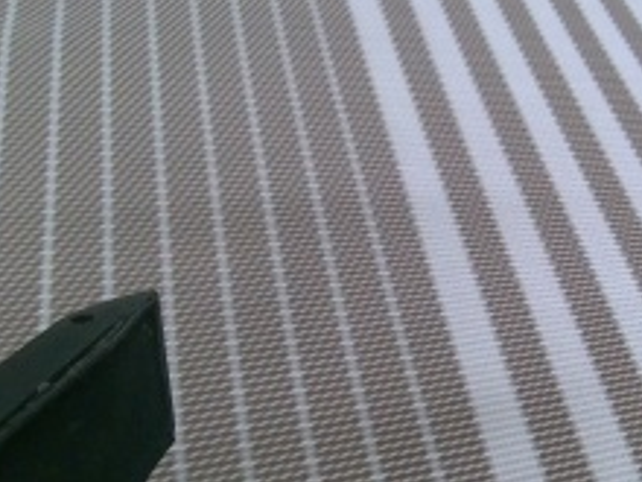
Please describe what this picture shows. The picture shows a close view of a woven, striped surface with a dark, angular object protruding into the lower left corner.
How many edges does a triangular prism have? A triangular prism has nine edges.
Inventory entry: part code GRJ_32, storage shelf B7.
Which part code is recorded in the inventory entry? The recorded part code is GRJ_32.
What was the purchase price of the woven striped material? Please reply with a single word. Unknown
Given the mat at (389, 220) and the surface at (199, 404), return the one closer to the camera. surface at (199, 404)
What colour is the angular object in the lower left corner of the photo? The angular object is a very dark, nearly black colour.
